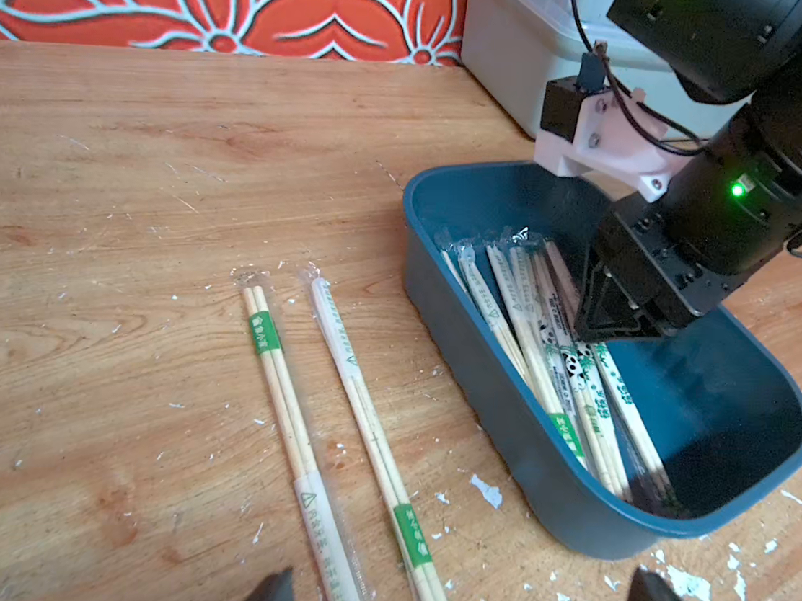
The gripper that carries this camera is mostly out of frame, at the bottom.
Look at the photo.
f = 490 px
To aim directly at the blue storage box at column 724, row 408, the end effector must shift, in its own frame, down.
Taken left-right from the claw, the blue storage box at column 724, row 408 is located 0.168 m to the right.
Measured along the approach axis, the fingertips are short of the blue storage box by 0.183 m.
